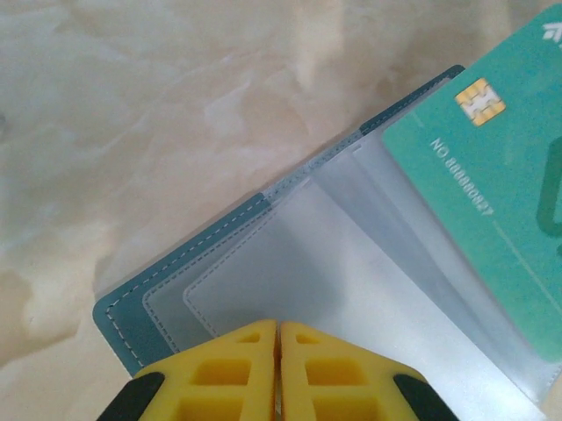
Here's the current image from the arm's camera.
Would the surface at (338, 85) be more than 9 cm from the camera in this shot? Yes
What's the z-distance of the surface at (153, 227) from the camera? 10.1 cm
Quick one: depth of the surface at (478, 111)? 9.7 cm
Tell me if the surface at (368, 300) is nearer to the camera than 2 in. No
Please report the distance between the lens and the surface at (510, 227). 10.0 cm
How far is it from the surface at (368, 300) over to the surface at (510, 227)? 4.7 cm
